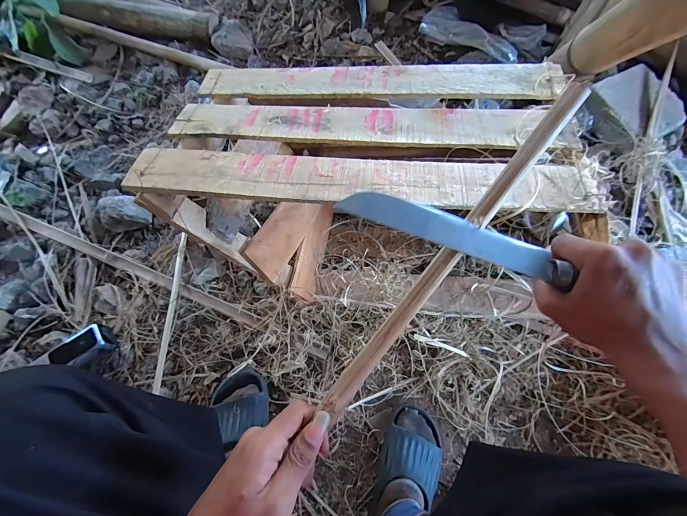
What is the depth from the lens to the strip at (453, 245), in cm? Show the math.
Opposite edges: (590, 77), (334, 423)
Actual size across the view ≈ 34.9 cm
Size in pixels = √((590 - 334)² + (423 - 77)²) = 430 px
Focal length ≈ 320 px
Distance from the camera = focal length × actual size / size in pixels = 320 × 34.9 / 430 = 26.0 cm
